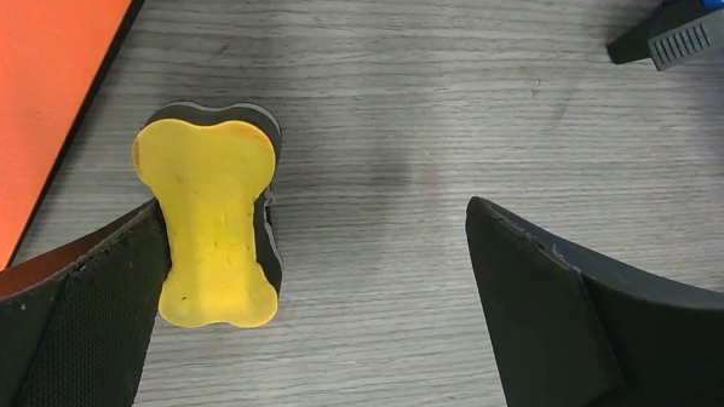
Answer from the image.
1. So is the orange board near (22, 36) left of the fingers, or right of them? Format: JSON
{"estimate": "left"}
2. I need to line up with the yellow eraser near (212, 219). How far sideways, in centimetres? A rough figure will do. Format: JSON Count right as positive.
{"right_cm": -3}
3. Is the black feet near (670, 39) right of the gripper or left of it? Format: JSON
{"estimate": "right"}
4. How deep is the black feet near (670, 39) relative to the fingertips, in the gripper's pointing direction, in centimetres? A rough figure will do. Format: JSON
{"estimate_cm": 5}
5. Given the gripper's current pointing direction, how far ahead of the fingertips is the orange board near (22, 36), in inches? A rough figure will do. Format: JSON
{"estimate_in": 1}
